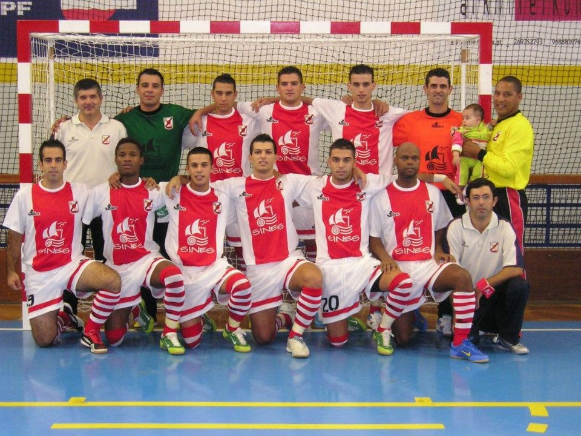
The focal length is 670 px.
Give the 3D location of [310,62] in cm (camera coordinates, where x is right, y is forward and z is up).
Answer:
(24, 831, 192)

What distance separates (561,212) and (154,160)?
219 inches

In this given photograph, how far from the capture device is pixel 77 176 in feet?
18.8

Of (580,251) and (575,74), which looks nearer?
(580,251)

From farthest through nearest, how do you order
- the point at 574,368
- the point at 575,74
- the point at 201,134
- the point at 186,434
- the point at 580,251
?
the point at 575,74, the point at 580,251, the point at 201,134, the point at 574,368, the point at 186,434

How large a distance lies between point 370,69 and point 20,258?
10.8 ft

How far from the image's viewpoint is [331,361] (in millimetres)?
4898

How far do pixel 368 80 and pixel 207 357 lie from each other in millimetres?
2646

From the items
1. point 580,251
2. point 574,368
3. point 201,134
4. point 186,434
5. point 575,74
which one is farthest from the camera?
point 575,74

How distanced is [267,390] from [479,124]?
9.05ft

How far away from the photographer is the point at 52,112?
6.22 m

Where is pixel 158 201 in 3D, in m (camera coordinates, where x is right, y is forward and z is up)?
(-1.06, 5.42, 0.13)

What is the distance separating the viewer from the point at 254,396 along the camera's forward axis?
4.16m

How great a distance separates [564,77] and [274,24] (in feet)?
17.6

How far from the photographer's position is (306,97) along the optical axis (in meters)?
6.08

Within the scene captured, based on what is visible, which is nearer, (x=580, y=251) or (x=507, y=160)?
(x=507, y=160)

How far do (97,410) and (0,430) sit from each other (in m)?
0.53

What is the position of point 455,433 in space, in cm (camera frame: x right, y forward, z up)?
(88, 361, -116)

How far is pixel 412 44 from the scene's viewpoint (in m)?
7.87

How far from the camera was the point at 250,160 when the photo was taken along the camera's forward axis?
18.3ft

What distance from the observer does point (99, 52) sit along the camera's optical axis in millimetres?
8438

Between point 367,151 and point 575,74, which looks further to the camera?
point 575,74

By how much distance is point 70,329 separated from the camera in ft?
19.3
